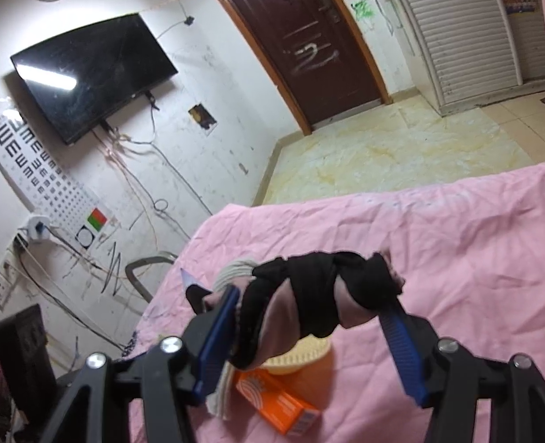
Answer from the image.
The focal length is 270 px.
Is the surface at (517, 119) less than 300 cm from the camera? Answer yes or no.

Yes.

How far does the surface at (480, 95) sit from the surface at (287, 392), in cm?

214.8 cm.

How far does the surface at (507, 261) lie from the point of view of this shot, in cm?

13.6 cm.

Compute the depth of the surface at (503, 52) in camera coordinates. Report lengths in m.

1.073 m.

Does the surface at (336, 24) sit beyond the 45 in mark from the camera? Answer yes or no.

Yes.

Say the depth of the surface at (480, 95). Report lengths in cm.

136.5 cm.

